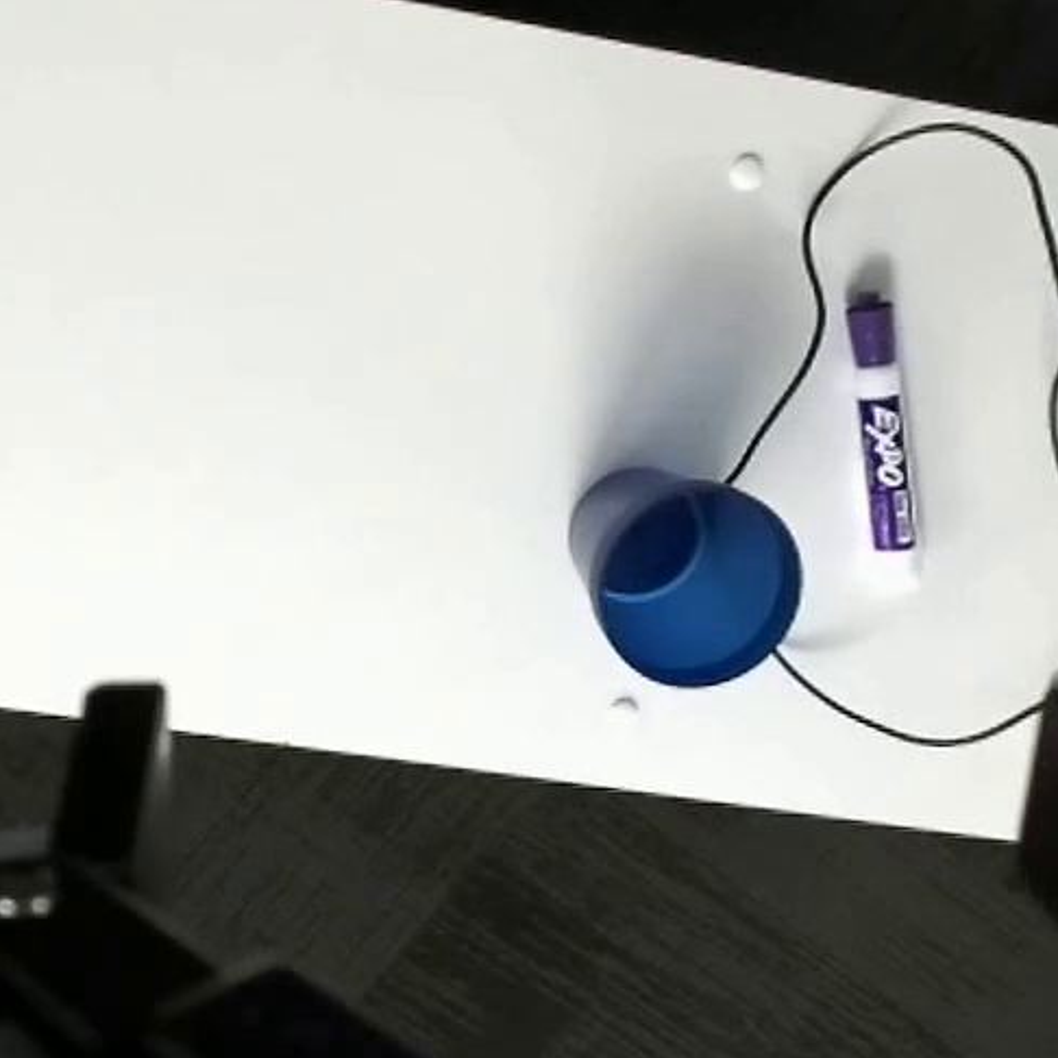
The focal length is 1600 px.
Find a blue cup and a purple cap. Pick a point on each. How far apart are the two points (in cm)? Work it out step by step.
Blue cup: pixel (686, 551), depth ≈ 58.0 cm
Purple cap: pixel (869, 316), depth ≈ 62.9 cm
Difference in the image plane ≈ 12.5 cm
Depth difference = 62.9 − 58.0 = 4.9 cm
Distance = √(difference in the image plane² + depth difference²) = √(12.5² + 4.9²) = 13.4 cm
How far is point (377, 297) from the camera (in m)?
0.625
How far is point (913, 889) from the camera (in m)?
1.464
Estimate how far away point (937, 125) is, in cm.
62.1
